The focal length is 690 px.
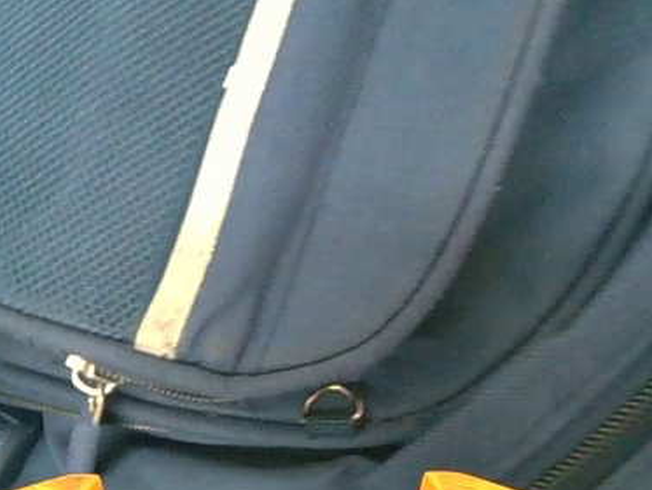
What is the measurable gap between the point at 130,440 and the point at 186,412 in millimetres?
28

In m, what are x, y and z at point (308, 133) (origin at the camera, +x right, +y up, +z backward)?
(-0.003, 0.020, -0.123)

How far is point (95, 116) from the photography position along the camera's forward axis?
0.428ft

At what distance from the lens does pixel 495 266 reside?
0.452 feet

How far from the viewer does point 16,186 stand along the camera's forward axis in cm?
13.4

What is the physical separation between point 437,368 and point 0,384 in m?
0.102

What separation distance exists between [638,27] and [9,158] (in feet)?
0.411

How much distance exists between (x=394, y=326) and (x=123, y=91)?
6.8cm

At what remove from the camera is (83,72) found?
0.434 feet

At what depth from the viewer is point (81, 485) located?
0.272 feet

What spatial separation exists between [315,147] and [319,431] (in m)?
0.059

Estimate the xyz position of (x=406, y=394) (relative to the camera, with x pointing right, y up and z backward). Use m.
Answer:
(0.016, -0.031, -0.143)

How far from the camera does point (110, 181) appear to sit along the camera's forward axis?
12.8 centimetres

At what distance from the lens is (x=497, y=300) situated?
0.139 meters

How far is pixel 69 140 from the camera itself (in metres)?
0.132

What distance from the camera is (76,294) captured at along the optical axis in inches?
5.05

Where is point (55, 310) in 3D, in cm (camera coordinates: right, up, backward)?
(-5.3, -1.3, -12.9)

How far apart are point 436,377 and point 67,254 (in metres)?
0.078
